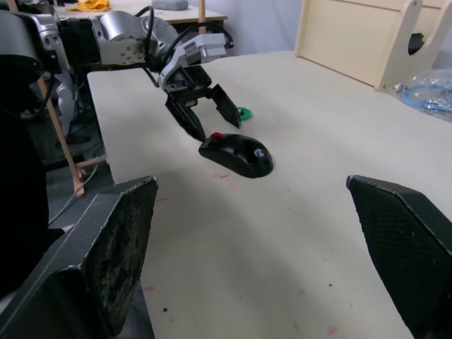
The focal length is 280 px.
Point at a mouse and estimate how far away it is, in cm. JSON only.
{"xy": [237, 152], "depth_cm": 36.4}
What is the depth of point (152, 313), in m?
0.216
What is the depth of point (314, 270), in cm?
25.0
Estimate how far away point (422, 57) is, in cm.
62.6
